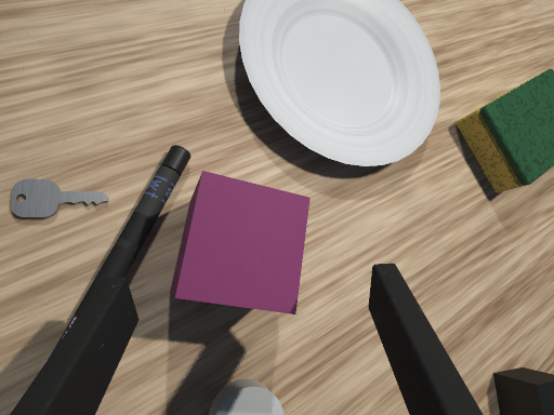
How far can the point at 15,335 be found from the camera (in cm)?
15.4

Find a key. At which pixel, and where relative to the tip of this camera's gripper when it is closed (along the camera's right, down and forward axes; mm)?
(48, 198), offset (-105, -36, 42)

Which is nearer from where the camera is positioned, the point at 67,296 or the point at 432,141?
the point at 67,296

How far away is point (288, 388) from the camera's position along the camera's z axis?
0.19 meters

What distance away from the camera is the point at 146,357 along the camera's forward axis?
0.17 meters

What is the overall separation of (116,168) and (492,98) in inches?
12.38

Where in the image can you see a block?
(241, 245)

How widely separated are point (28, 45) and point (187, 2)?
3.80 inches

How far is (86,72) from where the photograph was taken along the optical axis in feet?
0.62

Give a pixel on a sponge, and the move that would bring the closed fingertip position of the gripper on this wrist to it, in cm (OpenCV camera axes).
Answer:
[514,134], offset (19.1, -8.7, 13.1)

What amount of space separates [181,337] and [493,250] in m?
0.24

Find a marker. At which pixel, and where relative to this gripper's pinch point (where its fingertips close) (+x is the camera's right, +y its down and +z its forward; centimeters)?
[139,223], offset (-6.1, -2.3, 4.5)

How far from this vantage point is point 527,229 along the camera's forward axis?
0.28m

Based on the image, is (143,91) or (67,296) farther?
(143,91)

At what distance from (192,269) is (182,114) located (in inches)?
4.36

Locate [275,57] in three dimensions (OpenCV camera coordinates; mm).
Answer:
(-1, -100, 223)

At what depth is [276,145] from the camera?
0.718 ft

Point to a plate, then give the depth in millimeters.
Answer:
(343, 75), 244 millimeters

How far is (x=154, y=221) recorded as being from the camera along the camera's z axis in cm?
17.6

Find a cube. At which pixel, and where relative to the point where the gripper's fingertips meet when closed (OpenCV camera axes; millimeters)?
(525,391), offset (171, 89, 93)

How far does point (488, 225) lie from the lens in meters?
0.27

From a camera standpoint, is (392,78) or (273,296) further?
(392,78)

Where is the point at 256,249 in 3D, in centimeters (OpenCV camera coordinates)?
(-0.8, 1.7, 14.1)
